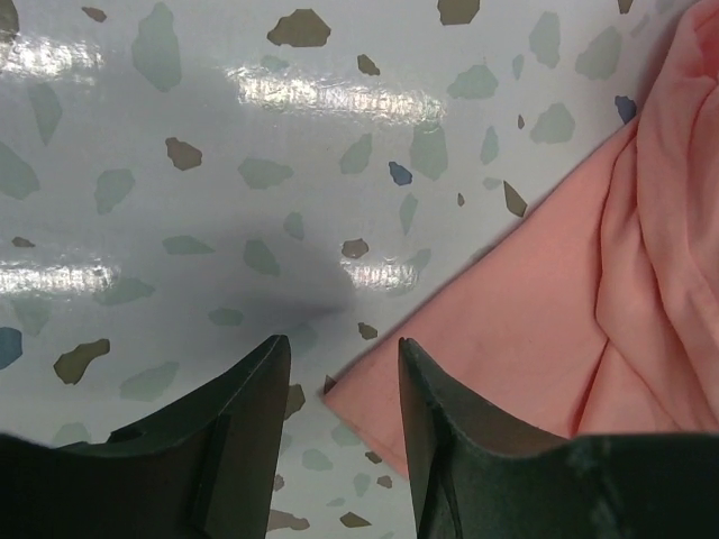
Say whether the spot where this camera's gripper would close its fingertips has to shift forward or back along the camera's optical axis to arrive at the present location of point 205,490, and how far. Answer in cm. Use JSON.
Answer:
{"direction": "back", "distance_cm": 8.1}

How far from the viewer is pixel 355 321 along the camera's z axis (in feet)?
0.566

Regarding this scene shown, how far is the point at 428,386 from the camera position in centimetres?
9.8

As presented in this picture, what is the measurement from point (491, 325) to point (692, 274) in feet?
0.277

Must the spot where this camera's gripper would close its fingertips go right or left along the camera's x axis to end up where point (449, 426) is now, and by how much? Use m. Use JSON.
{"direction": "right", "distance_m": 0.023}

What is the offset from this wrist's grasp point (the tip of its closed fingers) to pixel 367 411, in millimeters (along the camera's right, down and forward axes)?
(9, 35, 39)

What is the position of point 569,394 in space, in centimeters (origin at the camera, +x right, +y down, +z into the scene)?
(10.9, 6.5, 23.3)

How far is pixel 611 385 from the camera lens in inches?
9.02

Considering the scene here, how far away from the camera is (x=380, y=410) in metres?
0.189

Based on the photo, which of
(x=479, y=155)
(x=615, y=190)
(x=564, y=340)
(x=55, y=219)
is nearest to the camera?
(x=55, y=219)

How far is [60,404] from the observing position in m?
0.143

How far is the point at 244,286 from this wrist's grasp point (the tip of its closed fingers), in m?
0.040

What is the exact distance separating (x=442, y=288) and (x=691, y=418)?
0.166 m

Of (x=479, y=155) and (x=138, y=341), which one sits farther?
(x=479, y=155)

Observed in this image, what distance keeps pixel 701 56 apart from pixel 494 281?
0.117 meters

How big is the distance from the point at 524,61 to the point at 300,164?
0.305 ft

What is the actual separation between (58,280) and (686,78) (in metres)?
0.234

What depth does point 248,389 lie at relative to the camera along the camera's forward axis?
0.315 feet

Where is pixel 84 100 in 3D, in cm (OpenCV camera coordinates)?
(-7.8, -4.8, 11.9)

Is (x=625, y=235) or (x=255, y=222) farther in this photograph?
(x=625, y=235)

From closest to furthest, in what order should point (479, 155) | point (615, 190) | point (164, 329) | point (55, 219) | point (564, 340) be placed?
point (55, 219) → point (164, 329) → point (479, 155) → point (615, 190) → point (564, 340)

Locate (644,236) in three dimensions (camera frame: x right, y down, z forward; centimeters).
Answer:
(12.0, -1.6, 18.8)

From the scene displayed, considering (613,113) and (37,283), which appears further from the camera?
(613,113)

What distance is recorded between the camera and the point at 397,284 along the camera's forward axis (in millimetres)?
174

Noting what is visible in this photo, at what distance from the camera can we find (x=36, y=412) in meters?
0.141

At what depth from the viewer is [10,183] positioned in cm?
11.9

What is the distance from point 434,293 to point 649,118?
114 millimetres
